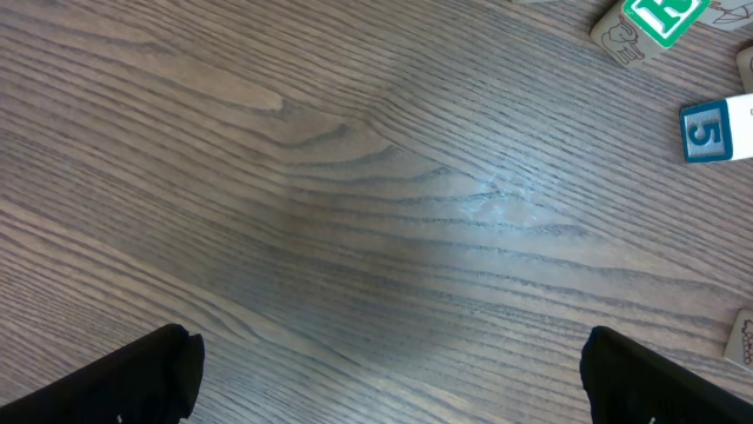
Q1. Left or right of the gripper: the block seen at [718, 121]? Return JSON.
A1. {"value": "right"}

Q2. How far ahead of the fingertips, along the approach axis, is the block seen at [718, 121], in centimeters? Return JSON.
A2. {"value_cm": 11.4}

